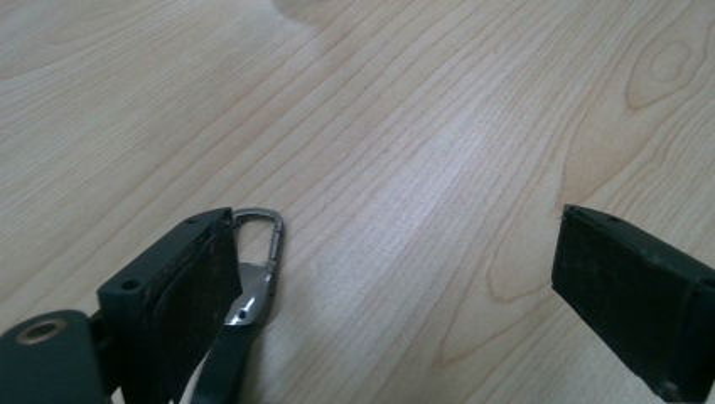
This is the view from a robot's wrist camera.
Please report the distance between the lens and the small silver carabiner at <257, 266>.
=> About 13.0 cm
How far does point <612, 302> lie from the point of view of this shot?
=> About 7.7 cm
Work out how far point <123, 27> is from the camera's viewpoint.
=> About 18.4 cm
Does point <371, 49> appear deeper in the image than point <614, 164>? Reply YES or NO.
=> YES
